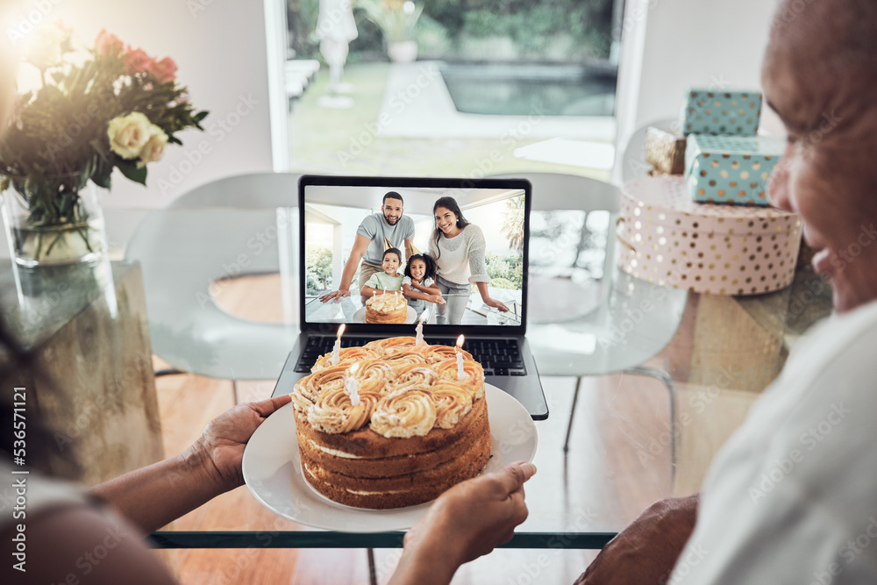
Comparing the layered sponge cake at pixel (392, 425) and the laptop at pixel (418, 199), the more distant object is the laptop.
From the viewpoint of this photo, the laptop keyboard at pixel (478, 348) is one hundred twenty-seven centimetres away.
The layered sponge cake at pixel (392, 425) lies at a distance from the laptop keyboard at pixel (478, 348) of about thirty-six centimetres.
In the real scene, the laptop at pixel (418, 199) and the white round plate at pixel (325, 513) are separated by fifty centimetres, point to point.
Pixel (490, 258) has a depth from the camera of one hundred twenty-seven centimetres.
